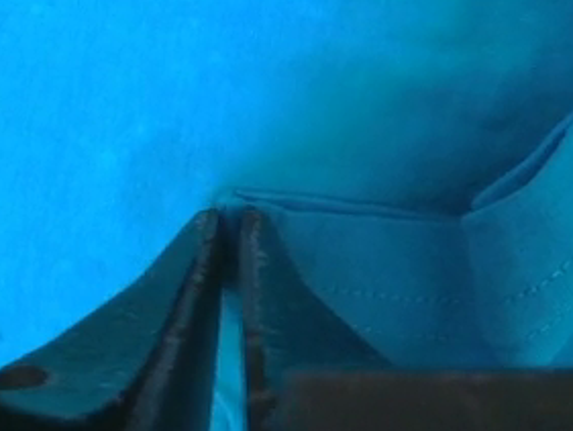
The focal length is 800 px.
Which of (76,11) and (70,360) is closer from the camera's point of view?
(70,360)

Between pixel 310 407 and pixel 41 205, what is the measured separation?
0.129m

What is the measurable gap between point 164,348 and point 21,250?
0.265 ft

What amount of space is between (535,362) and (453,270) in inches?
0.91

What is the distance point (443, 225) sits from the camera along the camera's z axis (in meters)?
0.145

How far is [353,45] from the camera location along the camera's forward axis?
137mm

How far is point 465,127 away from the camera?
0.461 feet

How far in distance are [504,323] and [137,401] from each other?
0.310 ft

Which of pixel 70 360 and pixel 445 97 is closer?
pixel 70 360

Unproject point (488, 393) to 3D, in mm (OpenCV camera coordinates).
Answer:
(8, 7, 34)

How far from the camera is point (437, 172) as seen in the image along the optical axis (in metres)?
0.144

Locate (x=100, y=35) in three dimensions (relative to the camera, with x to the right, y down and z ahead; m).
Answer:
(-0.033, -0.032, 0.139)

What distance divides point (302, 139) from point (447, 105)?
26mm

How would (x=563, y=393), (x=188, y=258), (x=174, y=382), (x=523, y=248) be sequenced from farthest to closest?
(x=523, y=248) → (x=188, y=258) → (x=174, y=382) → (x=563, y=393)

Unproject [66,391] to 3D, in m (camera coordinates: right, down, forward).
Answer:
(-0.020, 0.015, 0.072)

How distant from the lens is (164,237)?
6.06 inches

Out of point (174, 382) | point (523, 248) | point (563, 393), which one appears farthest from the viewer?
point (523, 248)

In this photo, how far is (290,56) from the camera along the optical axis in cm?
13.8

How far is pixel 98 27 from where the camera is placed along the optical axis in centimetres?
13.8

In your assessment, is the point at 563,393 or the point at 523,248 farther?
the point at 523,248

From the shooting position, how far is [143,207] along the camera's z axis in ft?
0.497

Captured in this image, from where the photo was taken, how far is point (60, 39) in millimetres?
139
